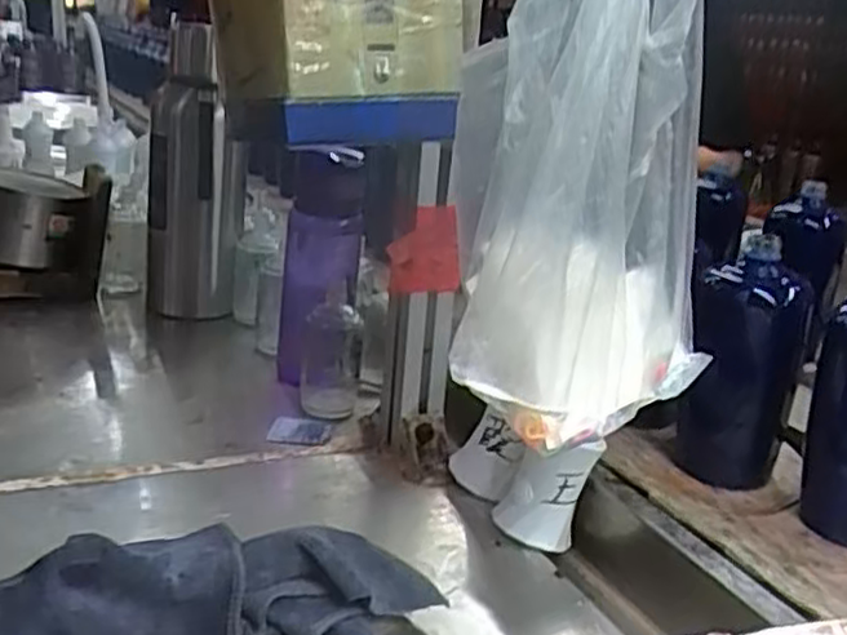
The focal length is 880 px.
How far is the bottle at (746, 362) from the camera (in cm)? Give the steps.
Edge pixels: (764, 234), (726, 489)
True size ≈ 19.8 cm
Size in the image = sqrt((764 - 726)^2 + (489 - 234)^2) = 258 px
Distance from the camera = focal length * true size / size in the image = 880 * 19.8 / 258 = 67.5 cm
